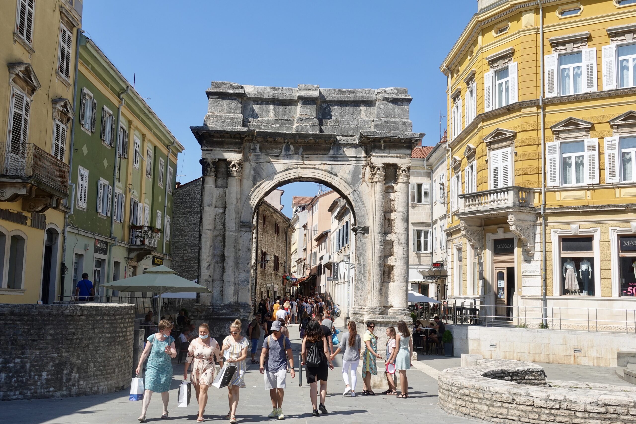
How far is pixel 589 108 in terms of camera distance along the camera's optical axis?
2333 cm

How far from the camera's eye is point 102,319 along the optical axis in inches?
511

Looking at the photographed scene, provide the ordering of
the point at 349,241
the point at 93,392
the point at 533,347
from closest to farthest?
the point at 93,392
the point at 533,347
the point at 349,241

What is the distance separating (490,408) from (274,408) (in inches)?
144

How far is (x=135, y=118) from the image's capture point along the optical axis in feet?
106

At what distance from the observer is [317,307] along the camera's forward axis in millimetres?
35125

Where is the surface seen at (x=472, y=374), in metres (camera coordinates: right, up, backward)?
(2.94, -3.10, -11.95)

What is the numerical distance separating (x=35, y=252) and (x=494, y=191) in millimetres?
16386

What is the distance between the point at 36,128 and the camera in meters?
20.3

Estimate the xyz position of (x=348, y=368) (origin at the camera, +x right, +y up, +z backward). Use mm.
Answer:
(640, -3331, -13289)

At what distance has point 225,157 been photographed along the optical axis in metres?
21.1

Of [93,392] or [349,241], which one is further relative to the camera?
[349,241]

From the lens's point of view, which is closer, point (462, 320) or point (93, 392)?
point (93, 392)

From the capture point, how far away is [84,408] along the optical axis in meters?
11.0

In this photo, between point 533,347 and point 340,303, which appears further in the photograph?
point 340,303

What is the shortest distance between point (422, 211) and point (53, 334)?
31.1 m

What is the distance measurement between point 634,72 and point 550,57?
3038 millimetres

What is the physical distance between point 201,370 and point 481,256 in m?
18.3

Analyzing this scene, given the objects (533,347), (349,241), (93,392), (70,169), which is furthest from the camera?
(349,241)

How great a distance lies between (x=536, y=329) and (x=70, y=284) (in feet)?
56.1

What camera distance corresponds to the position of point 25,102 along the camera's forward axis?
19.4 meters

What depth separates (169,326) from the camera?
10367 mm

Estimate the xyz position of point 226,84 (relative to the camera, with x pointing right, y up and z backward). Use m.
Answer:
(-3.15, 4.43, -21.69)
